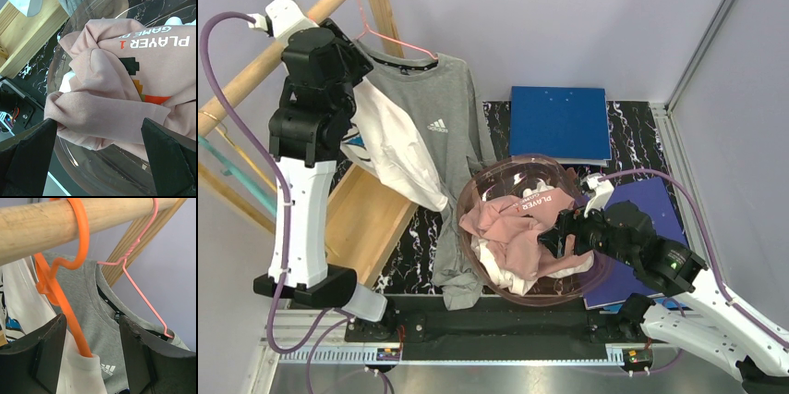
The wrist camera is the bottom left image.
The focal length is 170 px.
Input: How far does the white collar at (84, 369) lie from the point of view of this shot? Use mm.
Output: 167
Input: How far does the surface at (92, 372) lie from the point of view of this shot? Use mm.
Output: 167
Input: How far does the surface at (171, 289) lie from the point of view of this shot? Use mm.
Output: 589
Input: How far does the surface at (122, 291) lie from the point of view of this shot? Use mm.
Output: 684
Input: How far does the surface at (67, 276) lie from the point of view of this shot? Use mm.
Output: 304
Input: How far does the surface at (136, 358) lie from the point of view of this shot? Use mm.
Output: 90
